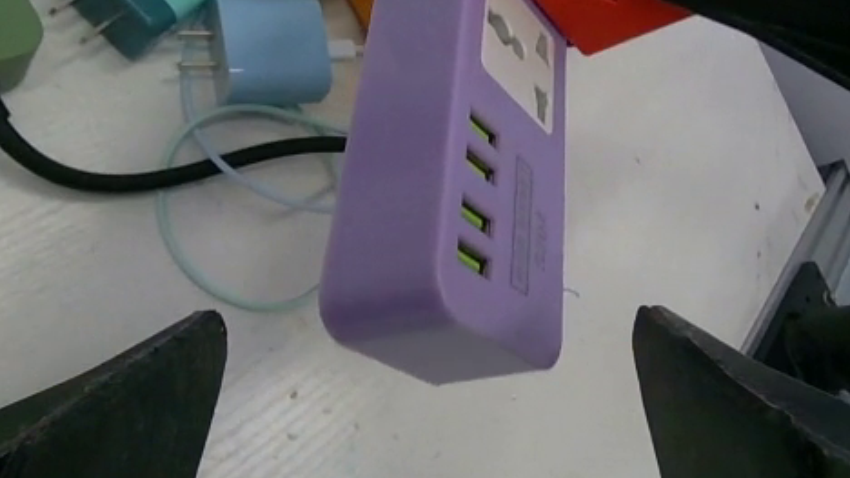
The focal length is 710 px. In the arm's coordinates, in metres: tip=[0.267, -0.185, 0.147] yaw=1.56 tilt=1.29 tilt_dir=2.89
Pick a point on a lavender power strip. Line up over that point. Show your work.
Lavender power strip: at (444, 264)
Going straight down, the gripper lands at: (430, 319)
Error right in the picture ≈ -0.009 m
Error up in the picture ≈ 0.007 m
Picture right, in the arm's axes = (cos(yaw), sin(yaw)) = (cos(1.56), sin(1.56)) = (0.011, 1.000)
Picture up, in the arm's axes = (-sin(yaw), cos(yaw)) = (-1.000, 0.011)
Move = error right × picture right + error up × picture up = -0.009 × (0.011, 1.000) + 0.007 × (-1.000, 0.011) = (-0.007, -0.009) m
Goal = tip + move = (0.267, -0.185) + (-0.007, -0.009) = (0.260, -0.194) m
Distance to move = √((-0.007)² + (-0.009)²) = 0.011 m
Lined up already (within 0.02 m)? 0.011 < 0.02, so yes
